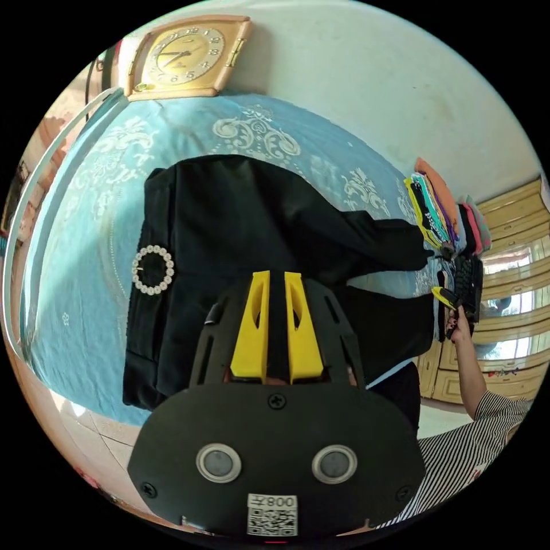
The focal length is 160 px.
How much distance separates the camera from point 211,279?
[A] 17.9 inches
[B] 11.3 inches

[B] 11.3 inches

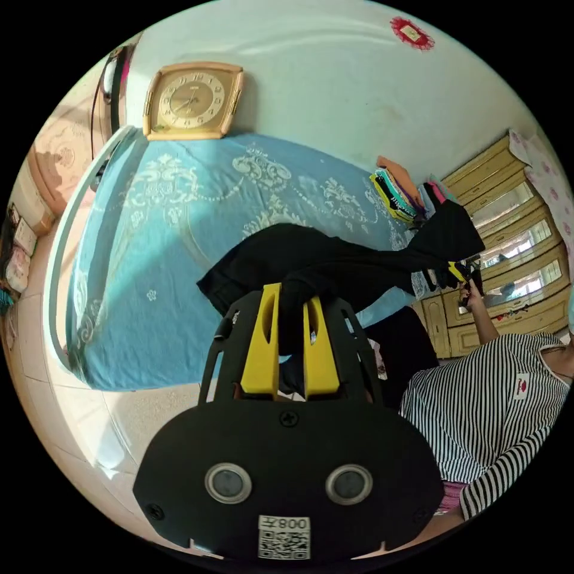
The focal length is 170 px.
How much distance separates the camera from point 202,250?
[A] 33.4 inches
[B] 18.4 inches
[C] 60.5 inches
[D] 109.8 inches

[B] 18.4 inches

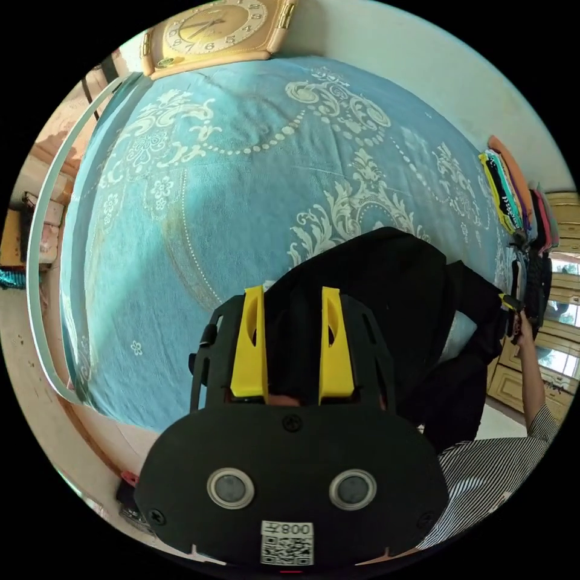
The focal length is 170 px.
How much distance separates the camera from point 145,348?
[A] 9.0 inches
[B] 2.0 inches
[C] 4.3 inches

[A] 9.0 inches

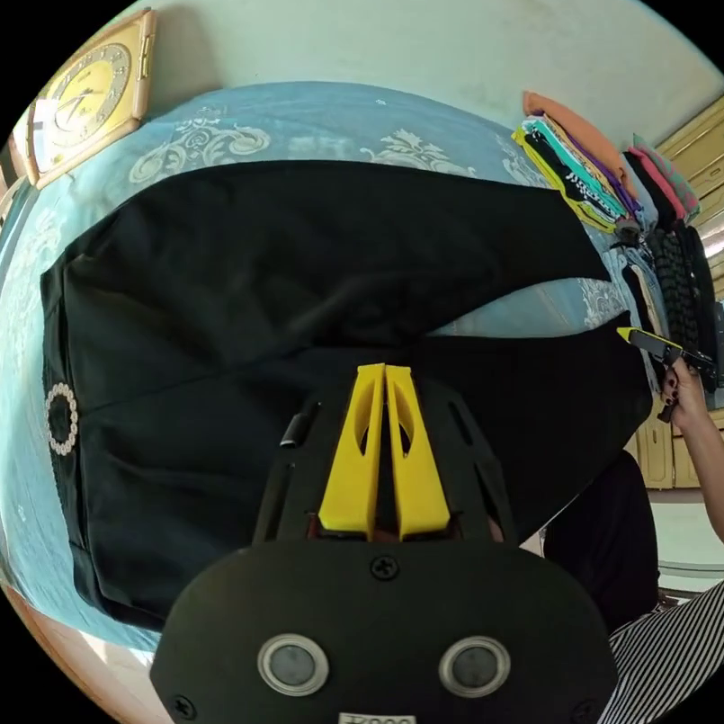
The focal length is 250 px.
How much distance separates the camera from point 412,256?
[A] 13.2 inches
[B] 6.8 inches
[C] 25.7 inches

[A] 13.2 inches

